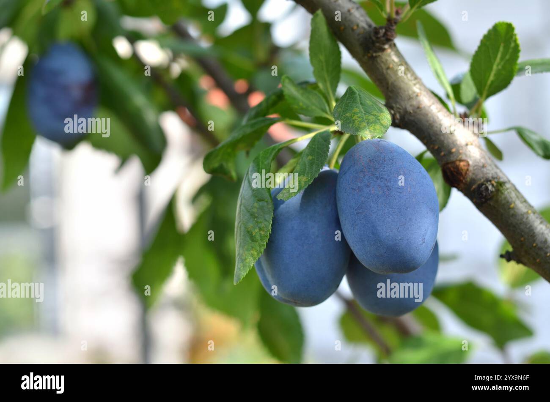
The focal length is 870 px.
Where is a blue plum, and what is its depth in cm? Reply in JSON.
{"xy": [305, 245], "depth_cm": 28.9}
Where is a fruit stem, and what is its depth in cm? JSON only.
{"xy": [304, 124], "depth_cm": 31.7}
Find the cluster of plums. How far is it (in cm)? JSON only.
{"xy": [367, 228], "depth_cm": 27.3}
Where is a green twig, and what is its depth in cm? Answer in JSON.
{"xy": [338, 150], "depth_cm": 31.5}
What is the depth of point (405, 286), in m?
0.307
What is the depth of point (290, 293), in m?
0.294
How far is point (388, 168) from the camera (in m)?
0.280
